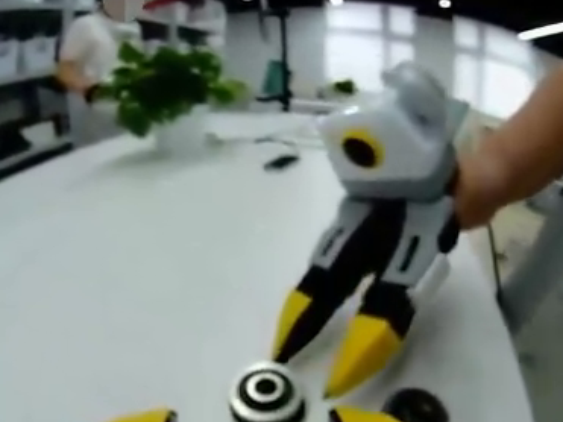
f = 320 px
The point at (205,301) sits 254 mm from the camera.
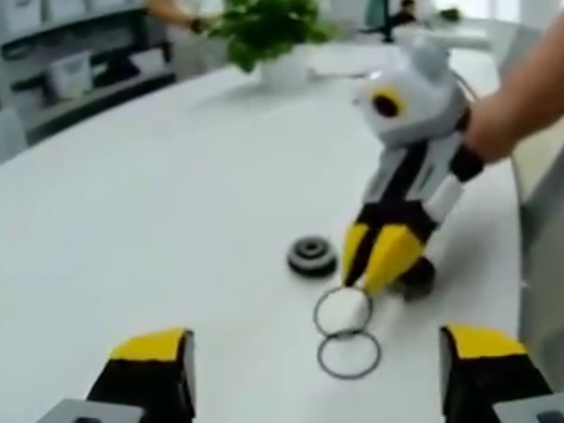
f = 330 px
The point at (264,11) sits 753 mm from the camera.
